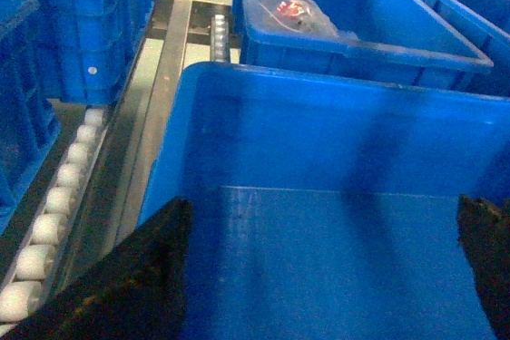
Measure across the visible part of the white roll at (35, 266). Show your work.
Real size ≈ 3.2 cm
Edges: (35, 245), (35, 279)
Apparent size = 279 - 245 = 34 px
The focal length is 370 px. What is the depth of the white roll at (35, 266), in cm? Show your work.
Depth = focal length * real size / apparent size = 370 * 3.2 / 34 = 34.8 cm
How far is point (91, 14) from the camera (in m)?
0.423
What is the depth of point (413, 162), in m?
0.438
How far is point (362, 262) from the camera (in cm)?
40.5
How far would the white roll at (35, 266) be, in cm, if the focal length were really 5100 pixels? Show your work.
Depth = focal length * real size / apparent size = 5100 * 3.2 / 34 = 480.0 cm
